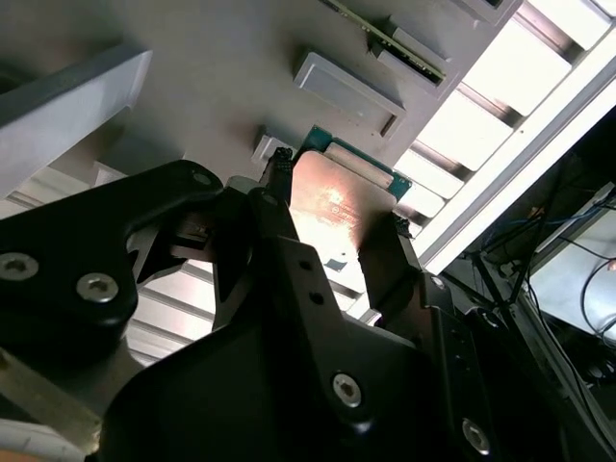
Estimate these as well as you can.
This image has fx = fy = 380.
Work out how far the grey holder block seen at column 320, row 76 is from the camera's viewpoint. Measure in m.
0.183 meters or so.
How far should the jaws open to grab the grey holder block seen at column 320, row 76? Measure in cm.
It measures about 1.6 centimeters.
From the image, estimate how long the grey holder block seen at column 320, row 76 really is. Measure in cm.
It measures roughly 5.7 centimeters.
